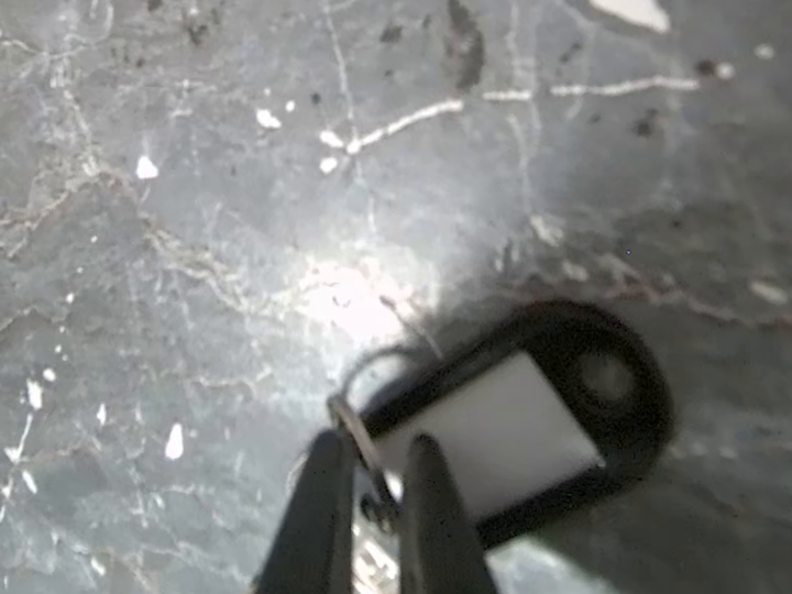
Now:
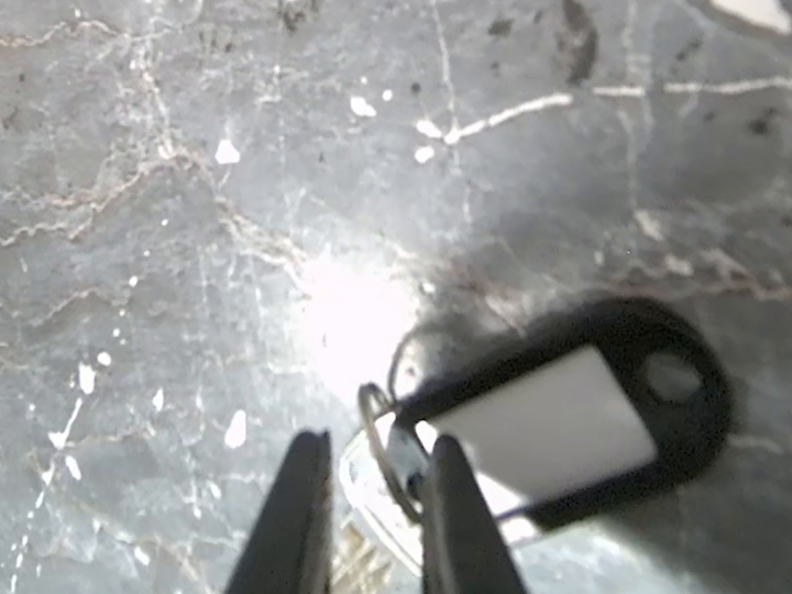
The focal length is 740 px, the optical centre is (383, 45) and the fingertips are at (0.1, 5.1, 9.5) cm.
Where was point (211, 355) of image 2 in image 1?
[146, 370]
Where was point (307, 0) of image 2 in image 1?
[209, 13]
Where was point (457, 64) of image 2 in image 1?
[353, 73]
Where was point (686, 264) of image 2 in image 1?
[582, 269]
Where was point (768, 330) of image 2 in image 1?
[664, 334]
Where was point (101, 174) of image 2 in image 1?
[33, 192]
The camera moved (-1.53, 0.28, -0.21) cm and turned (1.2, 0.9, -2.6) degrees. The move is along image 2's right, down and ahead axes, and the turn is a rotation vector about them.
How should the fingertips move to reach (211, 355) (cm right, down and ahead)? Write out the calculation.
Same point in image 1: (146, 370)
Lens distortion: small
Without the rotation = (146, 370) rotated by (-1.2, -0.9, 2.6) degrees = (116, 379)
Disparity in x = 116 - 211 = -95 px
Pixels from centre = 116 - 383 = -267 px
Depth = (focal length × move right - pixels from centre × move ahead) / disparity = (740 × (-1.53) - (-267) × (-0.21)) / (-95) = (-1132.2 - 56.07) / (-95) = -1188.27 / (-95) = 12.5 cm
Right of the camera ≈ -2.9 cm
Down from the camera ≈ 4.9 cm
From the fingertips = (right, down, depth) - fingertips = (-2.9, 4.9, 12.5) - (0.1, 5.1, 9.5) = (-3.0, -0.2, 3.0) cm
If I closed now, would that point be between the fingertips? no
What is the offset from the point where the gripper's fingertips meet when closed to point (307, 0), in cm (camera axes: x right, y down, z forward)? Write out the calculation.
Same point in image 1: (209, 13)
Lens distortion: small
Without the rotation = (209, 13) rotated by (-1.2, -0.9, 2.6) degrees = (198, 20)
Disparity in x = 198 - 307 = -109 px
Pixels from centre = 198 - 383 = -185 px
Depth = (focal length × move right - pixels from centre × move ahead) / disparity = (740 × (-1.53) - (-185) × (-0.21)) / (-109) = (-1132.2 - 38.85) / (-109) = -1171.05 / (-109) = 10.7 cm
Right of the camera = (x - centre x) × depth / focal length = (307 - 383) × 10.7 / 740 = -1.1 cm
Down from the camera = (y - centre y) × depth / focal length = (0 - 45) × 10.7 / 740 = -0.7 cm
From the fingertips = (right, down, depth) - fingertips = (-1.1, -0.7, 10.7) - (0.1, 5.1, 9.5) = (-1.2, -5.8, 1.2) cm
If I closed now, would that point be between the fingertips? no
